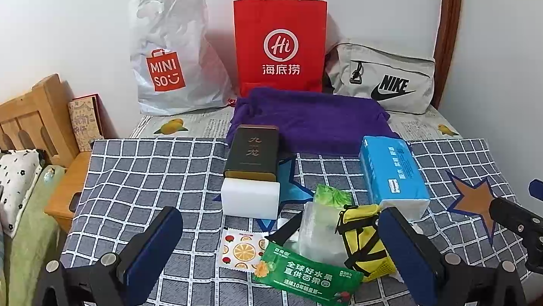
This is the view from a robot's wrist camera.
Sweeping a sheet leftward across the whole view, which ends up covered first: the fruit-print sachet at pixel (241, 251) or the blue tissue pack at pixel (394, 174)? The blue tissue pack
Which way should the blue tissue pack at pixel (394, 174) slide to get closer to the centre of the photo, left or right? Left
